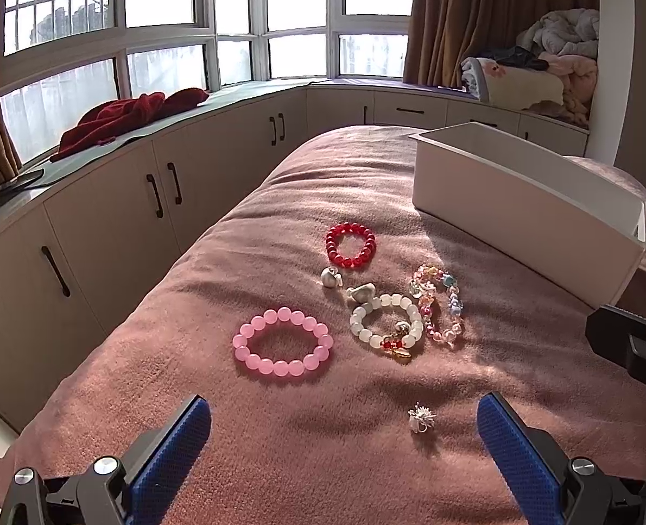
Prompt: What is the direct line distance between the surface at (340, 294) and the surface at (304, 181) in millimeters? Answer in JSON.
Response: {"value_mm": 271}

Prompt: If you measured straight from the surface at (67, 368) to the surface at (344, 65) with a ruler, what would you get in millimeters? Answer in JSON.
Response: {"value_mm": 2275}

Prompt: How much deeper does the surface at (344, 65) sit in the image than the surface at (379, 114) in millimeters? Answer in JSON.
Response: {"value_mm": 487}

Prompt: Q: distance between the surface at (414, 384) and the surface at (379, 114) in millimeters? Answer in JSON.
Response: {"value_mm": 1571}

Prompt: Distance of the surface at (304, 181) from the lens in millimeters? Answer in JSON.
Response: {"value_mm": 527}

